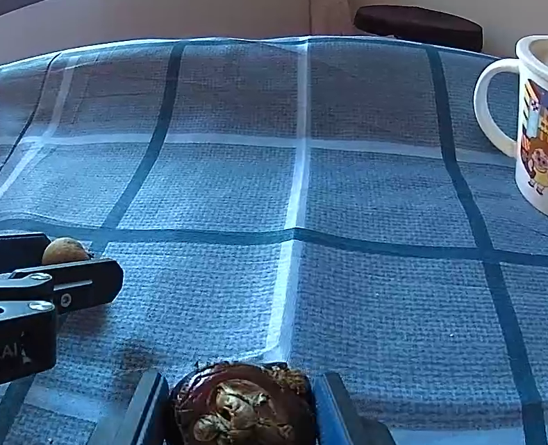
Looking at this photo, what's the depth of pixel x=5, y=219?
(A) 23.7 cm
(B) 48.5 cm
A
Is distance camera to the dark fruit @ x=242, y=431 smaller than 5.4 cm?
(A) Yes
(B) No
B
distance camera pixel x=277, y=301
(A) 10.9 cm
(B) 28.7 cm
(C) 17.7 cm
C
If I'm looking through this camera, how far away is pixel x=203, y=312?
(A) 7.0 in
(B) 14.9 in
A
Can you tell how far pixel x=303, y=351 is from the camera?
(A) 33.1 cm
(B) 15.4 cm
B
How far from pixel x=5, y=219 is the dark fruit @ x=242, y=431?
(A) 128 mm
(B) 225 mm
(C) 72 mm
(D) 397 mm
B
